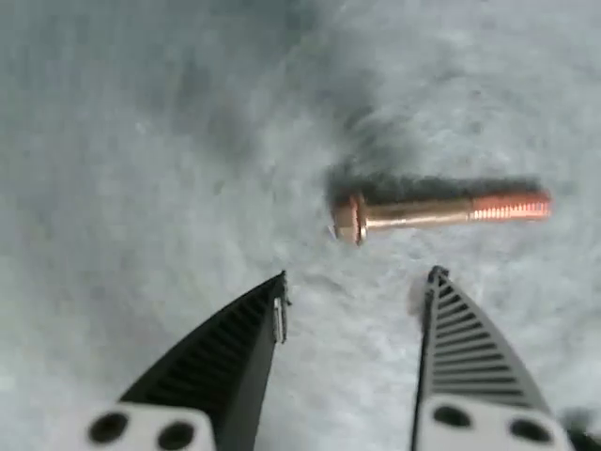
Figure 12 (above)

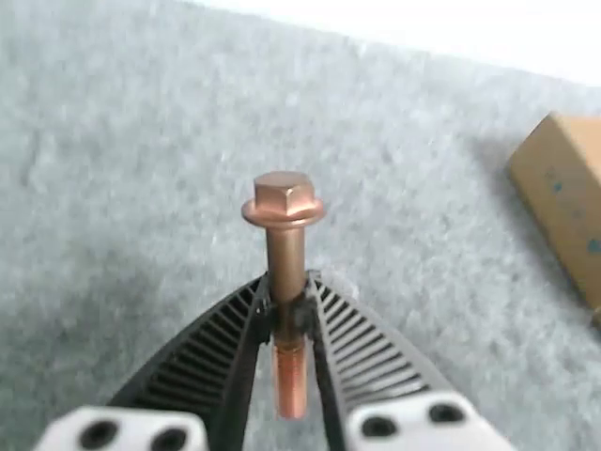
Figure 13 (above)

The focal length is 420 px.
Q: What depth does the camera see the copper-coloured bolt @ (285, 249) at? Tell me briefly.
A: 107mm.
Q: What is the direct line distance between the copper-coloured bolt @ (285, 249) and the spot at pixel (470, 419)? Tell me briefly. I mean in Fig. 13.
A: approx 55mm
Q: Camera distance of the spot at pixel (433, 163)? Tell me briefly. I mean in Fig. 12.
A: Roughly 146mm from the viewpoint.
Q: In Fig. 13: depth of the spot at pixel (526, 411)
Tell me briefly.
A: Close to 208mm.
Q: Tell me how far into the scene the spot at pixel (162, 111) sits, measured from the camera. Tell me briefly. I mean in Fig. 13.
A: 275mm from the camera.
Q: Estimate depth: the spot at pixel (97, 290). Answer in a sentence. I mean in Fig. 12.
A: The camera is 165mm from the spot at pixel (97, 290).
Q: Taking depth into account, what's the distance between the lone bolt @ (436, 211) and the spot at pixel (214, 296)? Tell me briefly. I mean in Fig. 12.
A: approx 88mm
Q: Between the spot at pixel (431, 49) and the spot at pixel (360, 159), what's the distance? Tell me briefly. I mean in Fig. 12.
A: roughly 41mm
